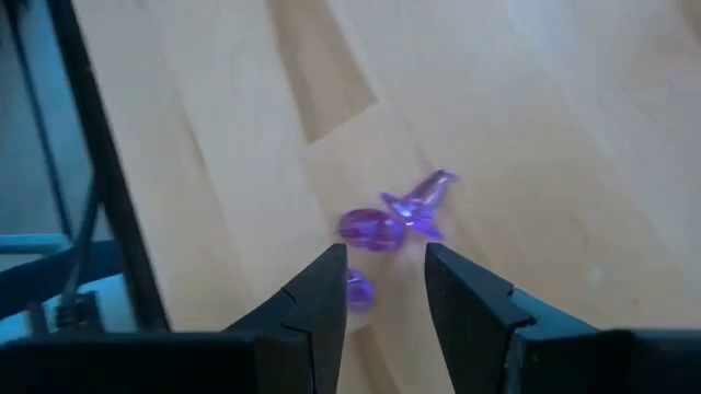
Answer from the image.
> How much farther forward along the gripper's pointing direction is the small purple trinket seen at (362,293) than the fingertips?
0.010 metres
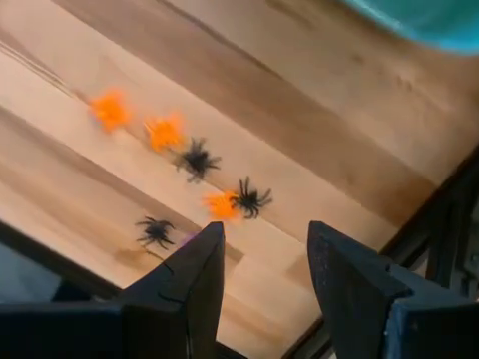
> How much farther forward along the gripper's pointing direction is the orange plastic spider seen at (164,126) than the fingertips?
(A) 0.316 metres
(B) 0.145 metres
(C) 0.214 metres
B
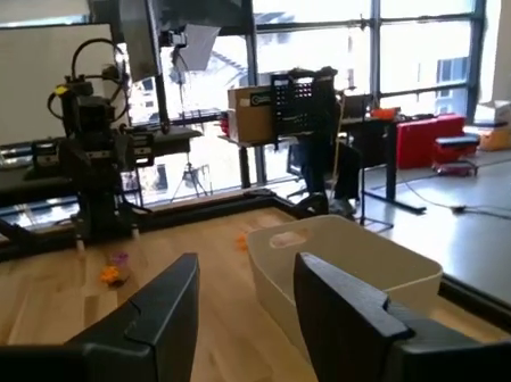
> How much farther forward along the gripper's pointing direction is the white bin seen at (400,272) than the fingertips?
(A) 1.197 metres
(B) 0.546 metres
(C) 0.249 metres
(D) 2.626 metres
C
